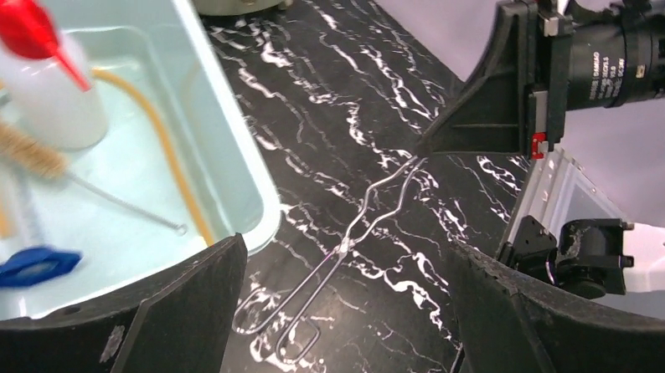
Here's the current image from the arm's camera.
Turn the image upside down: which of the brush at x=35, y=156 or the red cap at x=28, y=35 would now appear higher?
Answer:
The brush.
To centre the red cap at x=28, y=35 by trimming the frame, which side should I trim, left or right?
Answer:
Right.
